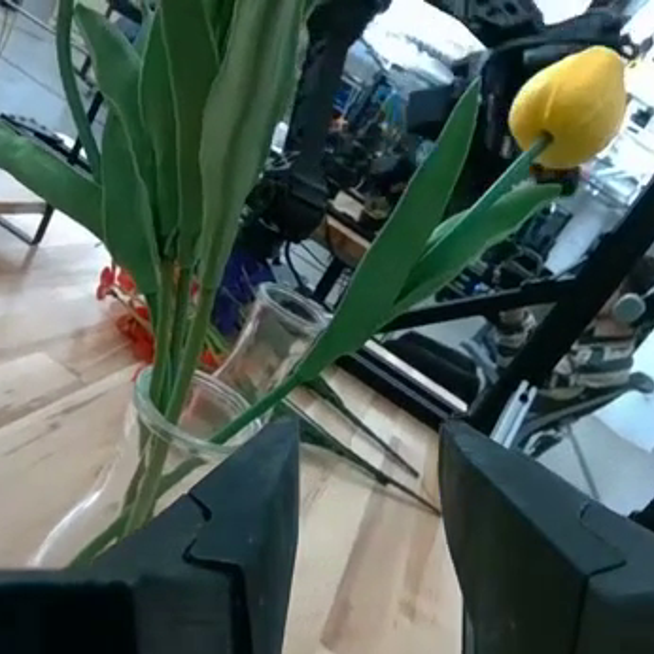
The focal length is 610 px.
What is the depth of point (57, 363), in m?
0.442
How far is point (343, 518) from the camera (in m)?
0.472
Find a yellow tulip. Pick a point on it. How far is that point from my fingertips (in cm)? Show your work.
Where the fingertips would meet: at (378, 452), depth ≈ 11.0 cm
Yellow tulip: at (571, 101), depth ≈ 19.3 cm
Forward = object depth − fingertip depth = 19.3 − 11.0 = 8.3 cm
Right of the fingertips ≈ 6.9 cm
Down from the fingertips ≈ -9.7 cm
Straight-line distance = √(forward² + right² + down²) = √(8.3² + 6.9² + (-9.7)²) = 14.5 cm
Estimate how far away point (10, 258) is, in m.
0.536
